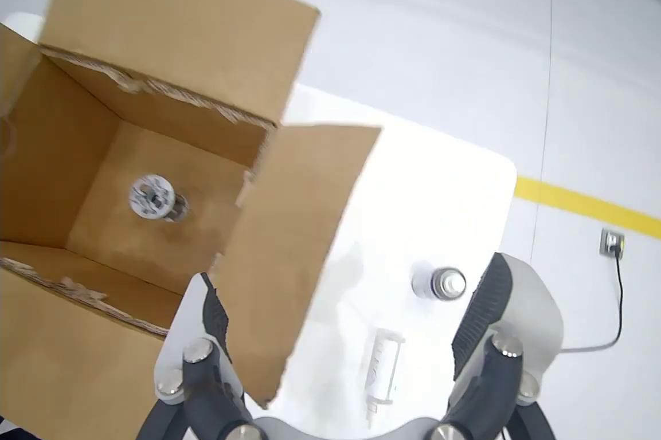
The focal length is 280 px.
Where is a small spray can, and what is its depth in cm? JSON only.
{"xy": [447, 282], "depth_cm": 33.5}
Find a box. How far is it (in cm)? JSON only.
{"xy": [159, 65], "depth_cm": 27.0}
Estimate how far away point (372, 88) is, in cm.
107.8
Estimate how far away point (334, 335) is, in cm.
41.4
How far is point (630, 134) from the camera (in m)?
1.162
